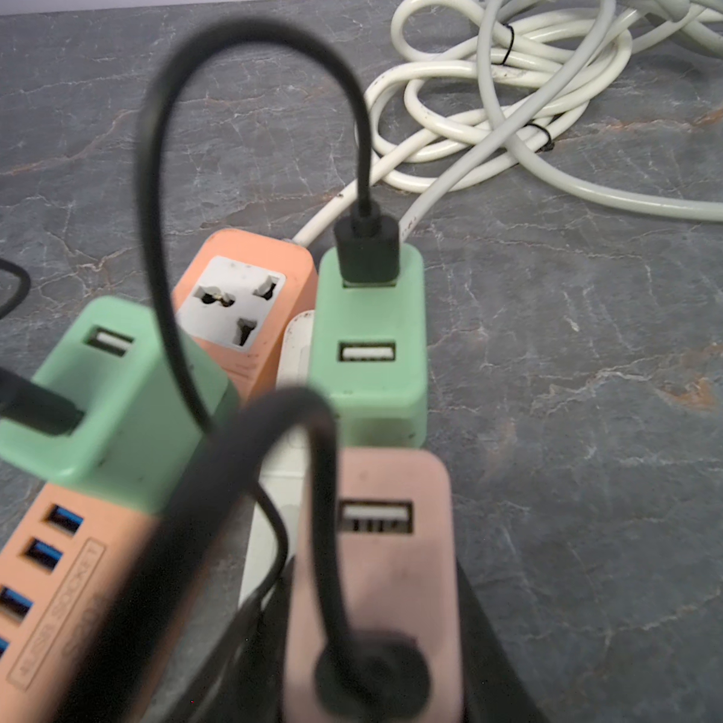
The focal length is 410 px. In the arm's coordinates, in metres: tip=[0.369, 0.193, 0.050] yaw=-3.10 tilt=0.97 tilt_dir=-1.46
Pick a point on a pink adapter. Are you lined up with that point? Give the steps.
Pink adapter: at (416, 594)
Going straight down, the gripper lands at: (381, 584)
Error right in the picture ≈ 0.011 m
Error up in the picture ≈ -0.002 m
Picture right, in the arm's axes = (cos(yaw), sin(yaw)) = (cos(-3.10), sin(-3.10)) = (-0.999, -0.042)
Picture up, in the arm's axes = (-sin(yaw), cos(yaw)) = (0.042, -0.999)
Move = error right × picture right + error up × picture up = 0.011 × (-0.999, -0.042) + (-0.002) × (0.042, -0.999) = (-0.011, 0.002) m
New position = tip + move = (0.369, 0.193) + (-0.011, 0.002) = (0.358, 0.195) m
Length of the move = √((-0.011)² + 0.002²) = 0.011 m
Lined up (within 0.02 m)? 0.011 < 0.02, so yes
